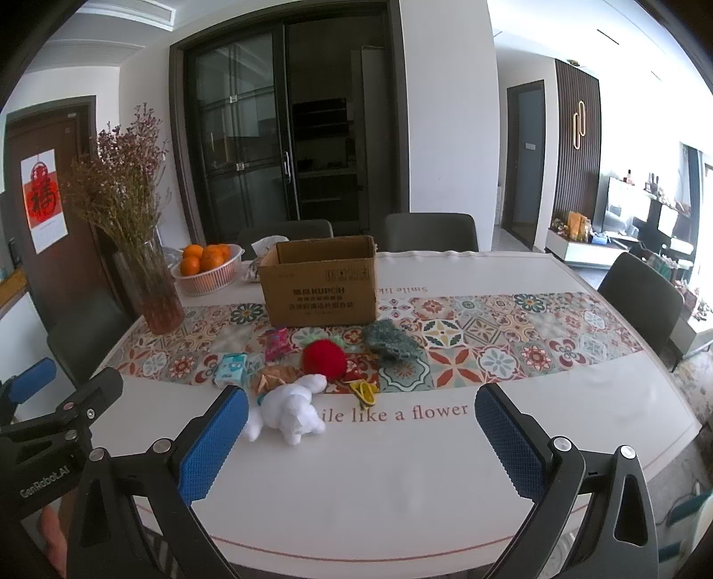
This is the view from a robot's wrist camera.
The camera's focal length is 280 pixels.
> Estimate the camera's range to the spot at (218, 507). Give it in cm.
Its depth is about 26.2 centimeters.
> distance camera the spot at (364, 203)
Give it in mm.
Somewhere near 1877 millimeters.
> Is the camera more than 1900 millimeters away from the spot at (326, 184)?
Yes
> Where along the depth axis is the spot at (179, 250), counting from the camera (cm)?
Depth: 169.6 centimeters.
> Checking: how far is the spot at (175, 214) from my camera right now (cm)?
Its depth is about 163.1 centimeters.
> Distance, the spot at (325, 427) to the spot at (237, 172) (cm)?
Looks like 184.1 centimeters.
